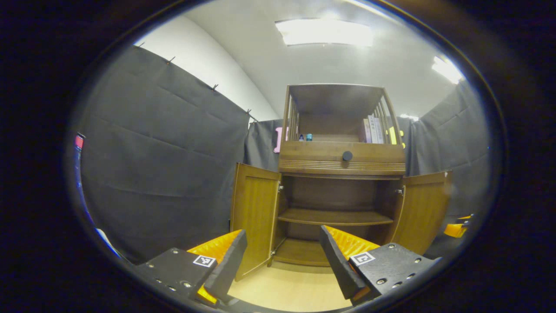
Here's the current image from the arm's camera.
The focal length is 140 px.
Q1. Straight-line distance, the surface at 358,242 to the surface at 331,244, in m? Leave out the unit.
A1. 0.024

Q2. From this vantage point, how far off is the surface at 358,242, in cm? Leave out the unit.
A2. 8.2

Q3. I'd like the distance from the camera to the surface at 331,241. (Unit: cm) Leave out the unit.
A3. 9.6

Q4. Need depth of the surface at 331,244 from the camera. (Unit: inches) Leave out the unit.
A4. 3.6

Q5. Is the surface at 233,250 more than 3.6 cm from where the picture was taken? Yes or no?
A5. Yes.

